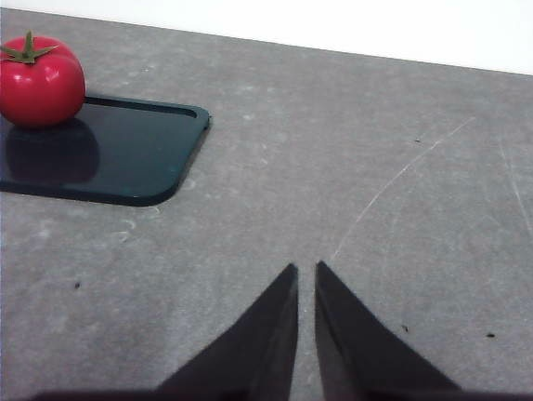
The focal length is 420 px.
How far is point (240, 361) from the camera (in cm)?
7.4
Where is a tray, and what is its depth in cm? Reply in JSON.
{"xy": [122, 154], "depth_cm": 36.0}
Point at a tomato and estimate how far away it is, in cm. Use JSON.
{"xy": [40, 80], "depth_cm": 34.6}
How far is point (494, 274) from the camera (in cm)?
30.2
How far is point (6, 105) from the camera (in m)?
0.345
